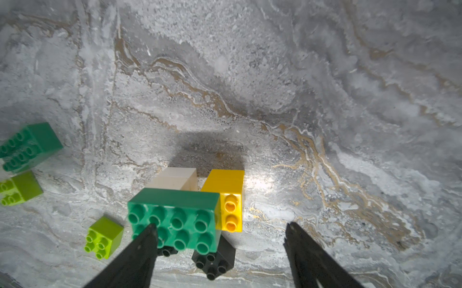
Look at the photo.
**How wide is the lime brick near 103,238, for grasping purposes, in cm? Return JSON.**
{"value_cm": 3.8}

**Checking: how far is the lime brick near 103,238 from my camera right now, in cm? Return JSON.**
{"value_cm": 18.6}

